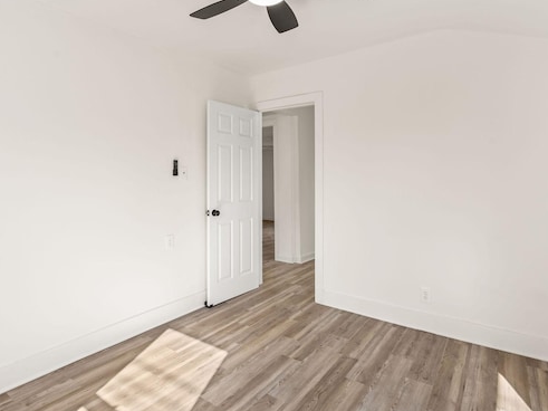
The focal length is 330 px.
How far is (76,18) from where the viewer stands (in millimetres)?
2364

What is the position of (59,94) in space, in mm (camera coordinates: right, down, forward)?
(-1588, -822, 2285)

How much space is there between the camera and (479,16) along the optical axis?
246 centimetres

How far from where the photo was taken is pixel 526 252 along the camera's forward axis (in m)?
2.69

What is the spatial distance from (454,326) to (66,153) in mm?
3460

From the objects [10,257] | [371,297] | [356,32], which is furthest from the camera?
[371,297]

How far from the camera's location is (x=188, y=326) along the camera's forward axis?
10.0ft

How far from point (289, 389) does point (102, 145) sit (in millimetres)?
2287

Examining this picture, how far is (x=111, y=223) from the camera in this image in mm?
2658

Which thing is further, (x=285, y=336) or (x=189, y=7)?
(x=285, y=336)

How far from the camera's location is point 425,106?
301cm

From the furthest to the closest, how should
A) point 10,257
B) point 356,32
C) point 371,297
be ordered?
point 371,297 → point 356,32 → point 10,257

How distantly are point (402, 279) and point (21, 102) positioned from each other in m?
3.42

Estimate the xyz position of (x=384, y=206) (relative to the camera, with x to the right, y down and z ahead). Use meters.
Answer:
(1.05, 0.00, 3.26)

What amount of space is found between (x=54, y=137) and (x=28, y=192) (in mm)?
436

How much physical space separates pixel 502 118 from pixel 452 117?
1.13 feet

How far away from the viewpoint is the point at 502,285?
110 inches

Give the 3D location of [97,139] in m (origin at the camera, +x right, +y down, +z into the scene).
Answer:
(-1.43, -0.54, 2.53)

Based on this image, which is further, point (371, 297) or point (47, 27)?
point (371, 297)

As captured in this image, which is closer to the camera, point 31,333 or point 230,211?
point 31,333

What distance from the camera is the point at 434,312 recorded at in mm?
3052

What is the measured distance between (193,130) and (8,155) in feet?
5.49

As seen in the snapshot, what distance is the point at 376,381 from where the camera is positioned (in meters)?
2.32
